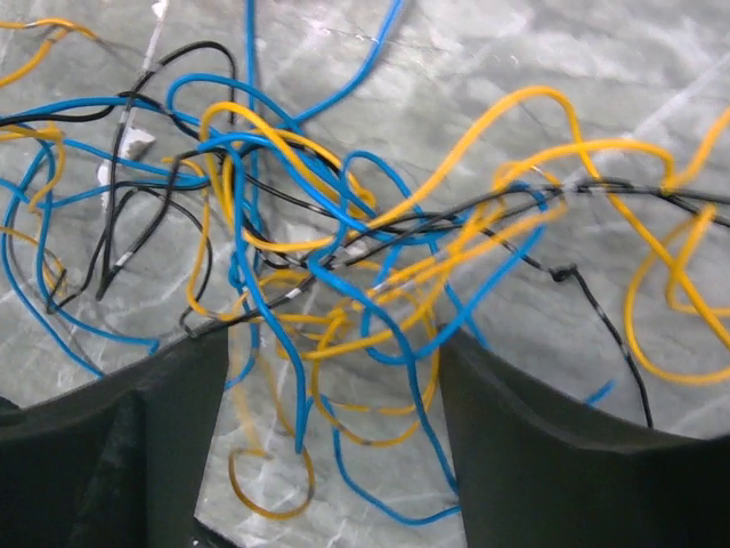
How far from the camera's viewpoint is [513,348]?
15.1 cm

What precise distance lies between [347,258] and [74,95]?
10.7 centimetres

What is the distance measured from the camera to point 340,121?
5.66 inches

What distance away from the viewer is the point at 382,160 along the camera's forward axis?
144 millimetres

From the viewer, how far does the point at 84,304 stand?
18.2cm

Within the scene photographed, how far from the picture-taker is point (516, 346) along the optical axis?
0.494 feet

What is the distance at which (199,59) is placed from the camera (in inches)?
5.82

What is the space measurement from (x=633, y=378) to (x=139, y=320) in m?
0.164

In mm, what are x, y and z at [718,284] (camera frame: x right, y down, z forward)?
(94, 3, 134)

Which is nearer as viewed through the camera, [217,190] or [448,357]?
[448,357]

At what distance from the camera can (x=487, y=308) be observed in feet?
0.489

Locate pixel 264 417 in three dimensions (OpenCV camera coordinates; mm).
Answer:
(-36, 51, 177)

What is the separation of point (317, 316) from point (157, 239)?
0.202 ft

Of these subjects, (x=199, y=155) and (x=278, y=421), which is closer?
(x=199, y=155)

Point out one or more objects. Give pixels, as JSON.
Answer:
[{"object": "cables", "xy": [358, 251]}]

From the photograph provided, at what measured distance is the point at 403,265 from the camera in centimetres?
15.0

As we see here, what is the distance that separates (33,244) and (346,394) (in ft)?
0.422

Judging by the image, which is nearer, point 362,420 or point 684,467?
point 684,467
